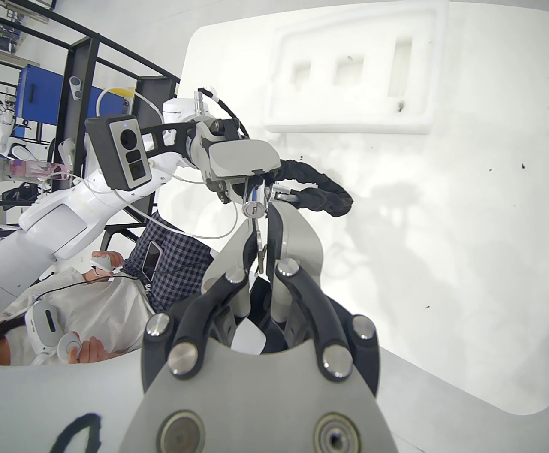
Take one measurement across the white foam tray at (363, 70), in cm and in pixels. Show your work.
Real span ≈ 30.7 cm
Edge pixels: (270, 65), (440, 67)
Apparent span = √((440 − 270)² + (67 − 65)²) = 170 px
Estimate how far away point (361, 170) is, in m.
0.378
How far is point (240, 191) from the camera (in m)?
0.197
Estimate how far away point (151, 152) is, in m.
0.238
